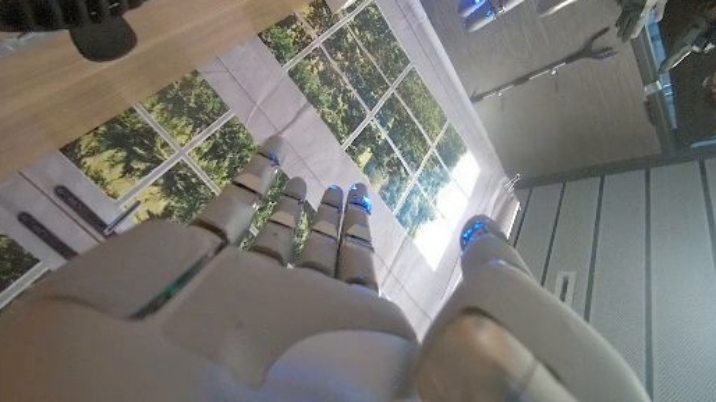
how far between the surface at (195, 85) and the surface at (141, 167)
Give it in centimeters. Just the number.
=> 15.6
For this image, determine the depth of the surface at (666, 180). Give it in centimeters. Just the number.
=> 174.8
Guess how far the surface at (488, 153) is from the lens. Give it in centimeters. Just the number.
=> 108.5
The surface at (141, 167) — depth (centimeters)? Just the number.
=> 44.2
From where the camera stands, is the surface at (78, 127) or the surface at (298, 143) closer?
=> surface at (78, 127)
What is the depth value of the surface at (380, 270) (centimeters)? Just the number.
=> 70.9
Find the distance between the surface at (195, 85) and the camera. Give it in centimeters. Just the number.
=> 50.7
